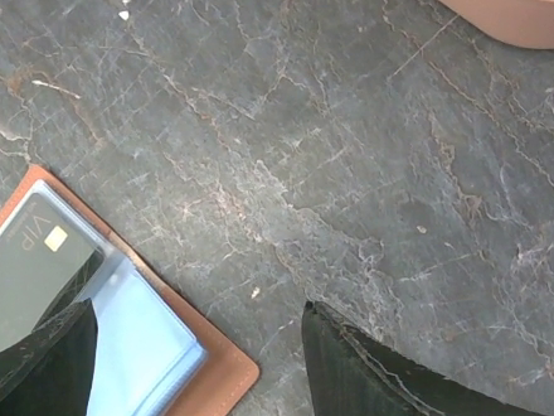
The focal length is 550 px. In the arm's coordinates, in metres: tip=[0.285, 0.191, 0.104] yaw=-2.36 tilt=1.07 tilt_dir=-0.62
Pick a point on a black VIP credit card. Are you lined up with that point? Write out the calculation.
Black VIP credit card: pixel (38, 262)
Where the gripper would land if lowered vertically: (264, 321)
Error right in the picture ≈ -0.110 m
Error up in the picture ≈ 0.029 m
Picture right, in the arm's axes = (cos(yaw), sin(yaw)) = (cos(-2.36), sin(-2.36)) = (-0.710, -0.704)
Picture up, in the arm's axes = (-sin(yaw), cos(yaw)) = (0.704, -0.710)
Move = error right × picture right + error up × picture up = -0.110 × (-0.710, -0.704) + 0.029 × (0.704, -0.710) = (0.099, 0.057) m
Target = tip + move = (0.285, 0.191) + (0.099, 0.057) = (0.384, 0.248) m
Length of the move = √(0.099² + 0.057²) = 0.114 m
Lined up (within 0.02 m)? 0.114 ≥ 0.02, so no
